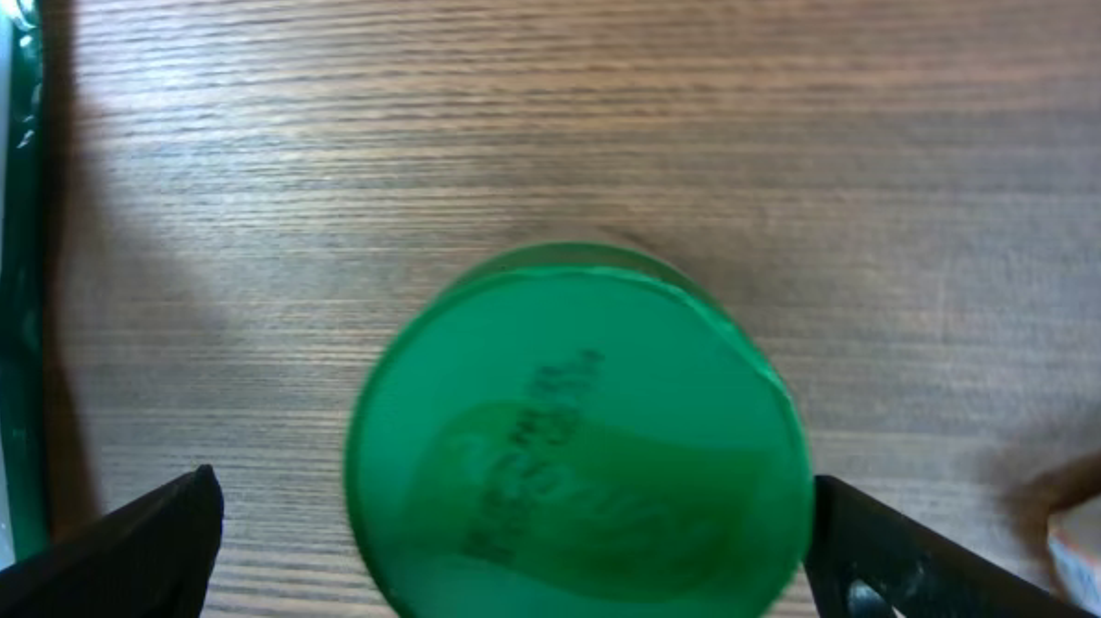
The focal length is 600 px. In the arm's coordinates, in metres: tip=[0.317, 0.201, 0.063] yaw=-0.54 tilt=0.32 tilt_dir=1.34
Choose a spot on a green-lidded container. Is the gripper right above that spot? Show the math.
Green-lidded container: at (580, 476)
Where the gripper would land: (509, 504)
Gap right in the image ≈ 0.011 m
Gap up in the image ≈ 0.009 m
Image right, in the arm's axes = (cos(yaw), sin(yaw)) = (cos(-0.54), sin(-0.54)) = (0.858, -0.514)
Image up, in the arm's axes = (-sin(yaw), cos(yaw)) = (0.514, 0.858)
Move = gap right × image right + gap up × image up = 0.011 × (0.858, -0.514) + 0.009 × (0.514, 0.858) = (0.014, 0.002) m
Target = tip + move = (0.317, 0.201) + (0.014, 0.002) = (0.331, 0.203) m
Length of the move = √(0.014² + 0.002²) = 0.014 m
Lined up (within 0.02 m)? 0.014 < 0.02, so yes
